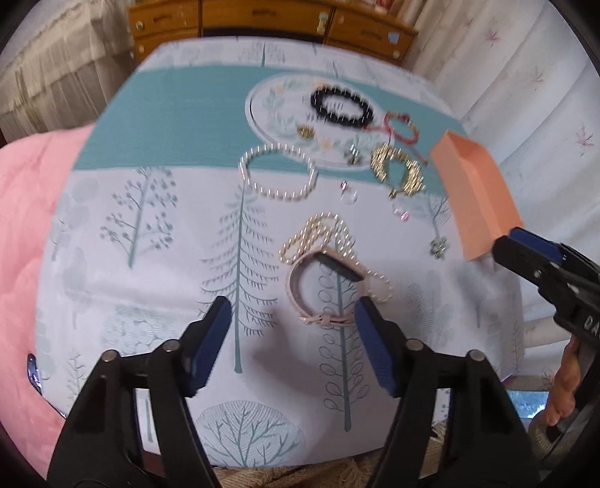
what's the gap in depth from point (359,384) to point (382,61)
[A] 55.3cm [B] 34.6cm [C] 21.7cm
A
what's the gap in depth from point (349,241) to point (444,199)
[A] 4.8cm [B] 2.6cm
A
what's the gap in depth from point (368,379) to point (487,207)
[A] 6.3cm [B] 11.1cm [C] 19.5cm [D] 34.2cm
B
